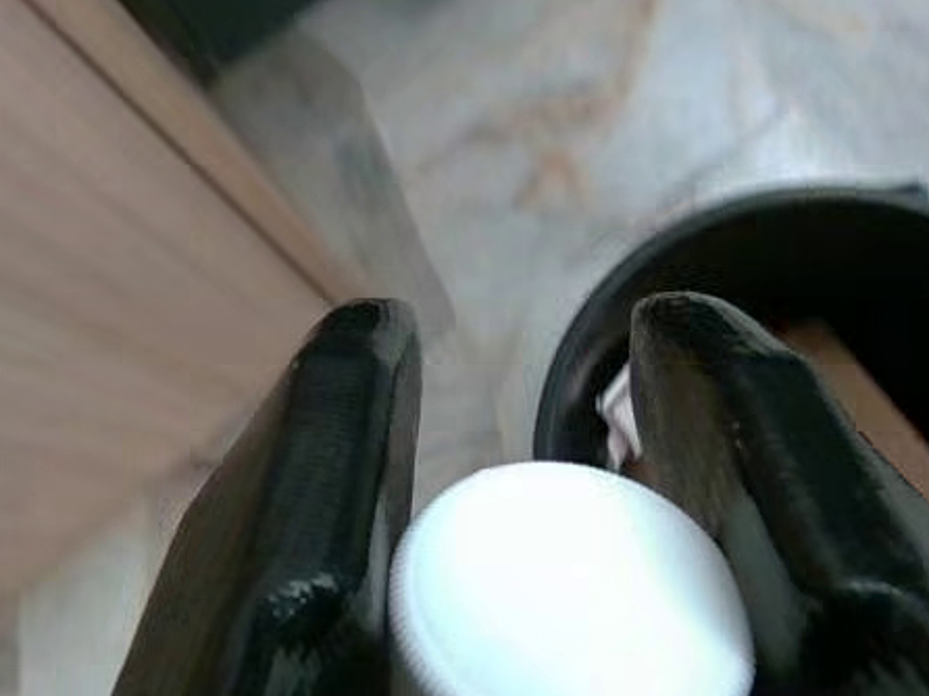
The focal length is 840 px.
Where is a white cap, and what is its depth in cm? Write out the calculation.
Position in the image: (569, 624)
Edges: (390, 613), (744, 613)
Apparent size = 744 - 390 = 354 px
Actual size ≈ 2.7 cm
Distance = focal length * actual size / apparent size = 840 * 2.7 / 354 = 6.4 cm
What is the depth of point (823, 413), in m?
0.07
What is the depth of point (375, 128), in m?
0.83
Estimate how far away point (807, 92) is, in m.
0.77
